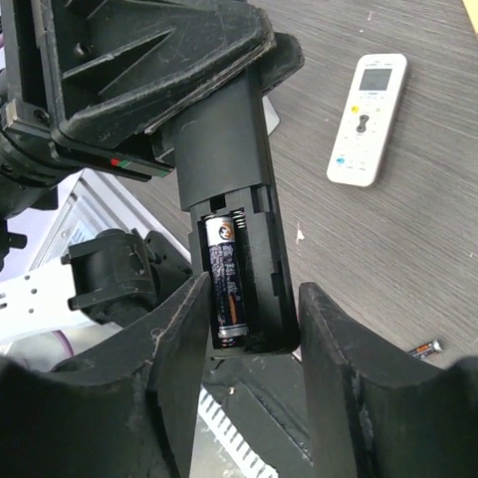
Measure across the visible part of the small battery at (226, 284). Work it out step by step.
Real size ≈ 4.4 cm
Edge pixels: (219, 216), (234, 346)
Apparent size = √((234 - 219)² + (346 - 216)²) = 131 px
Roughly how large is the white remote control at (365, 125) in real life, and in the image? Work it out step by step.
Real size ≈ 13.2 cm
Edge pixels: (349, 184), (385, 53)
Apparent size = √((385 - 349)² + (184 - 53)²) = 136 px
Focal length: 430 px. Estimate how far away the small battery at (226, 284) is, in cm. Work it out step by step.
Distance = focal length × real size / apparent size = 430 × 4.4 / 131 = 14.4 cm
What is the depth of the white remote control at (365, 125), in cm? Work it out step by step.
Distance = focal length × real size / apparent size = 430 × 13.2 / 136 = 41.7 cm
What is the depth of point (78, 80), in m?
0.162
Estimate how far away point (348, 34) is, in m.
0.468
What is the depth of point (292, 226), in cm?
46.1
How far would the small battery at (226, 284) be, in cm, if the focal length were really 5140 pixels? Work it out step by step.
Distance = focal length × real size / apparent size = 5140 × 4.4 / 131 = 172.6 cm
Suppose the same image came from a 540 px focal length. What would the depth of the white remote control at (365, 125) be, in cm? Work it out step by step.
Distance = focal length × real size / apparent size = 540 × 13.2 / 136 = 52.4 cm
